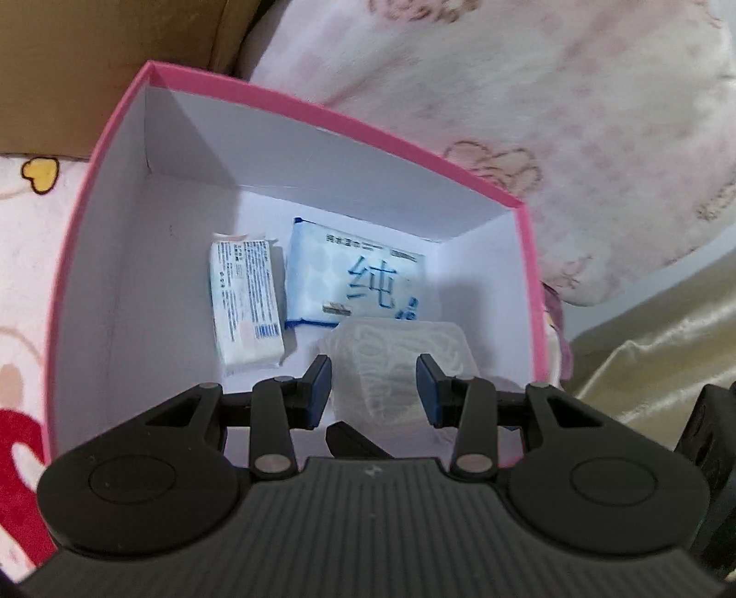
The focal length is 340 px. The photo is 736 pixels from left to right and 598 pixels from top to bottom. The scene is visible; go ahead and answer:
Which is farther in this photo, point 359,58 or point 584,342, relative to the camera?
point 584,342

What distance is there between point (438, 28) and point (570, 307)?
88.2cm

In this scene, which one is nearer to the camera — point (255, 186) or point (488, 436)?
point (488, 436)

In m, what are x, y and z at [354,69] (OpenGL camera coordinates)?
(-0.009, 0.125, -0.166)

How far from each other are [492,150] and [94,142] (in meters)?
0.28

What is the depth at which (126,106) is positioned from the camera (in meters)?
0.11

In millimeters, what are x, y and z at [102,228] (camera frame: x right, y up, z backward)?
(-134, 31, -132)

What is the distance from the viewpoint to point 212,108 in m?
0.16

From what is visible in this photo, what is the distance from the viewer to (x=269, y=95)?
0.15 m

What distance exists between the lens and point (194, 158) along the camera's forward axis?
0.655 ft

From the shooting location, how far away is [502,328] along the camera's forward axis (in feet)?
0.87

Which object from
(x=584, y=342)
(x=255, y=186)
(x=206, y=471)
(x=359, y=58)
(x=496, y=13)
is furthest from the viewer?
(x=584, y=342)

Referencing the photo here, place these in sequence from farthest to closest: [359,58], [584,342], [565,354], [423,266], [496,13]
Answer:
[584,342] > [565,354] > [423,266] > [359,58] > [496,13]

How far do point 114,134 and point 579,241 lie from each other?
1.330 ft

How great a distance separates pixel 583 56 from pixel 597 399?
0.68 meters

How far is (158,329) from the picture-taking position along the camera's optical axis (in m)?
0.19

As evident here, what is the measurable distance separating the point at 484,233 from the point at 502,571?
28.7cm

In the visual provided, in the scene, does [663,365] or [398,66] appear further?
[663,365]

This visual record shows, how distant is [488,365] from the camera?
0.27 metres

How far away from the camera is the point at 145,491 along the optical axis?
4.6cm

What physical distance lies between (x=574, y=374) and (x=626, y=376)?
132mm

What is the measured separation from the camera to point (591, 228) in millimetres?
305

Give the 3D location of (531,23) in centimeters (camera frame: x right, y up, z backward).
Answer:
(8.7, 14.6, -13.0)
